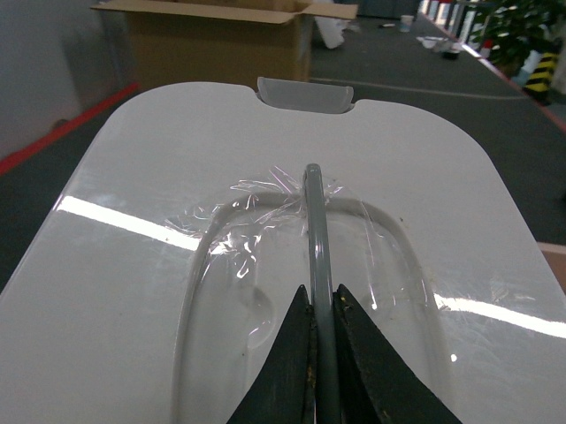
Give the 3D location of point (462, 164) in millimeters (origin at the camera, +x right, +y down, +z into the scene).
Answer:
(94, -30, 193)

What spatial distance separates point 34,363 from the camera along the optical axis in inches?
4.48

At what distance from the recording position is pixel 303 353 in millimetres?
73

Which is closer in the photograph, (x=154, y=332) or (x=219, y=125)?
(x=154, y=332)

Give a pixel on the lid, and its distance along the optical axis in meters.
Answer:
(133, 292), 0.128 meters

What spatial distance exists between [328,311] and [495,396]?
0.235 ft

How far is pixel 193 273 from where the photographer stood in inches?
5.27

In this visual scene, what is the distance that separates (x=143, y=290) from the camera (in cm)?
12.9

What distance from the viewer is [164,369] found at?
113 millimetres

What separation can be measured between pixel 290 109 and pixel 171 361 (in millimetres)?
153

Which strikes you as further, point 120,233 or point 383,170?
point 383,170

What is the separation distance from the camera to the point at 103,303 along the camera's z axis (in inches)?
4.96

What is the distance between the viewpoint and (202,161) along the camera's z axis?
177 mm

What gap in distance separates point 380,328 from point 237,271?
5.7cm

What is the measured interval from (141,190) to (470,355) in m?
0.148

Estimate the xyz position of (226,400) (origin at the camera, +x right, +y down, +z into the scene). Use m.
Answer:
(-0.020, 0.057, 0.111)

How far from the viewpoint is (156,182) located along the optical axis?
0.165 metres
